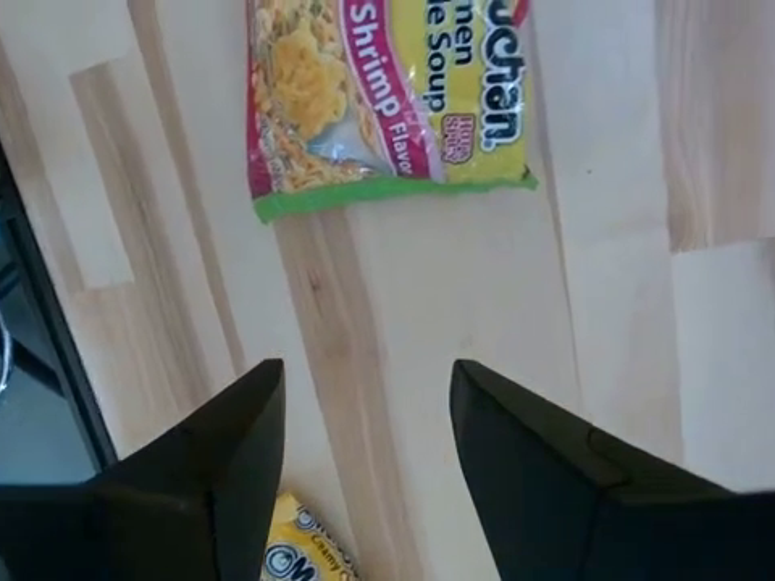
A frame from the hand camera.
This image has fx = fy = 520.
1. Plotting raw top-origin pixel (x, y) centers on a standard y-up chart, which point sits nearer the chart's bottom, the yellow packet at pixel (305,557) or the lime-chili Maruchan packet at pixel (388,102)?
the lime-chili Maruchan packet
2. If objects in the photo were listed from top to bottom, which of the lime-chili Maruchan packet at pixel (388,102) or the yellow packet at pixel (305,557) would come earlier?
the lime-chili Maruchan packet
